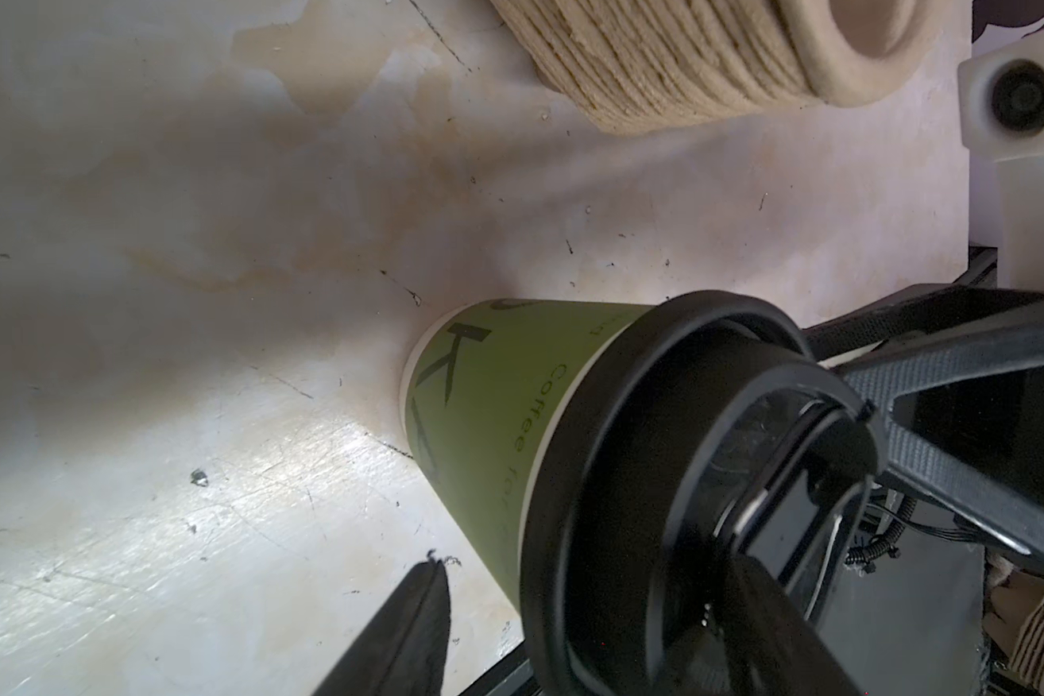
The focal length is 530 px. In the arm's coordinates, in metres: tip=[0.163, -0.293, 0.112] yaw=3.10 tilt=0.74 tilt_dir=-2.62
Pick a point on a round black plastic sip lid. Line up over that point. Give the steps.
Round black plastic sip lid: pixel (706, 380)
Where the gripper would land: (575, 599)
Error right in the image ≈ 0.023 m
Error up in the image ≈ 0.035 m
Image right, in the arm's axes = (cos(yaw), sin(yaw)) = (cos(3.10), sin(3.10)) = (-0.999, 0.042)
Image up, in the arm's axes = (-sin(yaw), cos(yaw)) = (-0.042, -0.999)
Move = error right · image right + error up · image up = 0.023 · (-0.999, 0.042) + 0.035 · (-0.042, -0.999) = (-0.024, -0.034) m
Target = tip + move = (0.163, -0.293) + (-0.024, -0.034) = (0.139, -0.327) m
Distance to move = √((-0.024)² + (-0.034)²) = 0.042 m
Lined up to begin with (within 0.02 m)? 0.042 ≥ 0.02, so no
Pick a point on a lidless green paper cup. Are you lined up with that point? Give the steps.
Lidless green paper cup: pixel (500, 364)
Where the gripper would land: (575, 599)
Error right in the image ≈ 0.011 m (measured parallel to the ground, though from here the point appears left of the landing spot)
Error up in the image ≈ 0.030 m
Image right, in the arm's axes = (cos(yaw), sin(yaw)) = (cos(3.10), sin(3.10)) = (-0.999, 0.042)
Image up, in the arm's axes = (-sin(yaw), cos(yaw)) = (-0.042, -0.999)
Move = error right · image right + error up · image up = 0.011 · (-0.999, 0.042) + 0.030 · (-0.042, -0.999) = (-0.012, -0.030) m
Target = tip + move = (0.163, -0.293) + (-0.012, -0.030) = (0.151, -0.323) m
Distance to move = √((-0.012)² + (-0.030)²) = 0.032 m
Lined up (within 0.02 m)? 0.032 ≥ 0.02, so no
